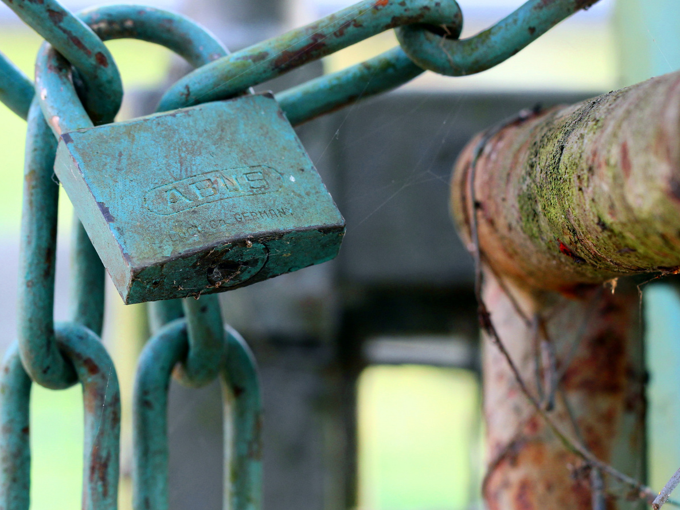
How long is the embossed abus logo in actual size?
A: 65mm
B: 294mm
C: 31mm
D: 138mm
C
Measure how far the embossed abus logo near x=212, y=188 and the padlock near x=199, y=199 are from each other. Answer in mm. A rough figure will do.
5mm.
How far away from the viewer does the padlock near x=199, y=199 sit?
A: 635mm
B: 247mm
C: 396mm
B
